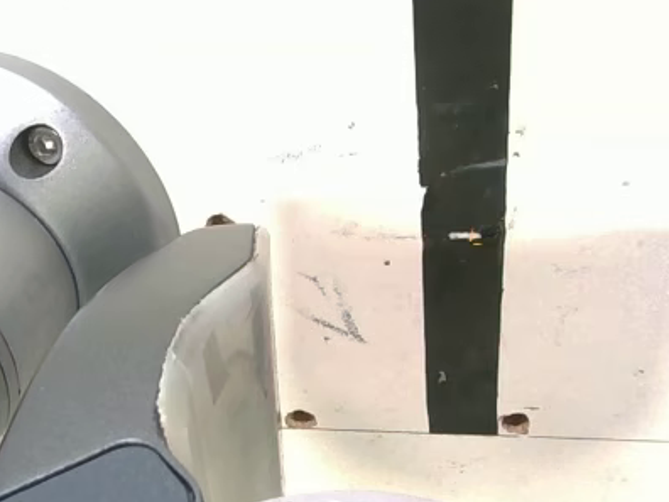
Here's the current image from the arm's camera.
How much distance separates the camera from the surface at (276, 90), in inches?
Its depth is about 6.1 inches.
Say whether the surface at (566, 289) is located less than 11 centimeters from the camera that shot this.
no
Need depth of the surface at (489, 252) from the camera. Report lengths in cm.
The surface at (489, 252) sits about 17.2 centimeters away.
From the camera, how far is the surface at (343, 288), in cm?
Approximately 18.2 centimeters.
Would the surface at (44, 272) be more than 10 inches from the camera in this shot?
no
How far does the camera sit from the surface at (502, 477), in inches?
8.3 inches, roughly.
